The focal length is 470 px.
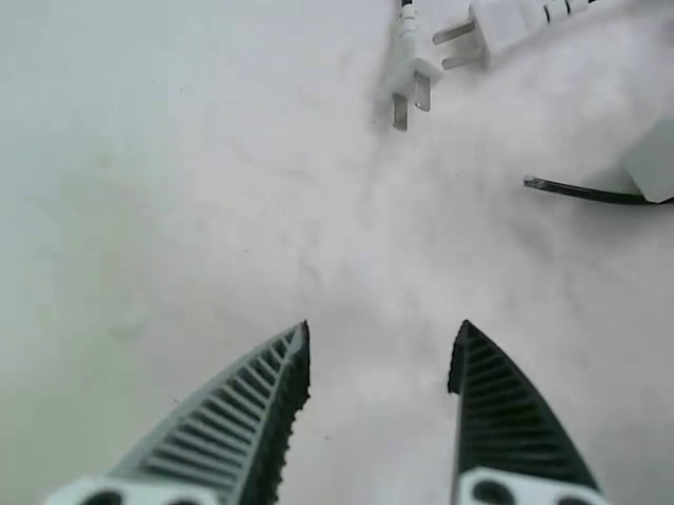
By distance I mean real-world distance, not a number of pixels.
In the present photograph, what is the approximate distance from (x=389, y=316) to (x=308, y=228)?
1.70 inches

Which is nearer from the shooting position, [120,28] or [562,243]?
[562,243]

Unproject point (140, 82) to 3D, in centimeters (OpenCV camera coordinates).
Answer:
(-8.2, -7.2, 19.7)

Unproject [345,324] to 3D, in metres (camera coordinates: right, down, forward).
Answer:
(0.002, 0.023, 0.166)

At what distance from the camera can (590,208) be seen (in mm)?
156

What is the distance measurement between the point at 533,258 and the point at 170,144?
14.2 centimetres

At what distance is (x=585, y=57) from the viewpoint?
16.3cm

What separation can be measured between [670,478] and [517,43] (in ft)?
0.49

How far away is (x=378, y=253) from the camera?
0.17 meters

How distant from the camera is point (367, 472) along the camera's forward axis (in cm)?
15.8

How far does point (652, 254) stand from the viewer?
0.15m

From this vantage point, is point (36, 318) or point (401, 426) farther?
point (36, 318)

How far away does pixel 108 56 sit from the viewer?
202 millimetres

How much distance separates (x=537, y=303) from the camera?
0.15 m

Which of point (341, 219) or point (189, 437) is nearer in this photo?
point (189, 437)

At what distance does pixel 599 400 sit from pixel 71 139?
21.9cm

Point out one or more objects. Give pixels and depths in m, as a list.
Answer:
- loose two-prong plug [405,85]: 0.173 m

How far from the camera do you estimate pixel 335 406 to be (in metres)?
0.16
